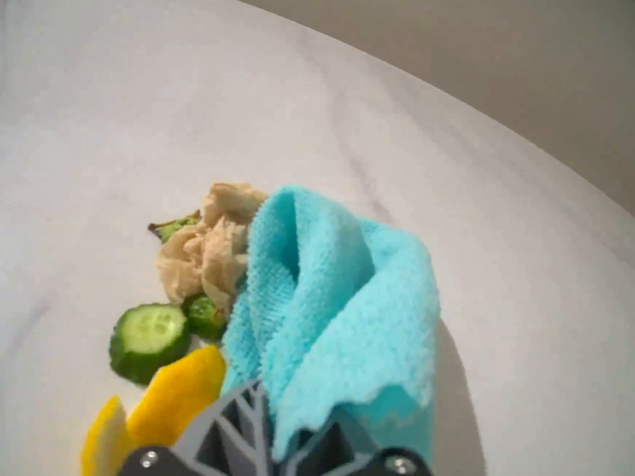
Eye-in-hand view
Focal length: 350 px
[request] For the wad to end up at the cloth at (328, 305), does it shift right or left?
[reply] right
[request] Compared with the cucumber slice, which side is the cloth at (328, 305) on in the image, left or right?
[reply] right
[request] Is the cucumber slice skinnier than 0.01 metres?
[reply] No
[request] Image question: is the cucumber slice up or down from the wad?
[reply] down
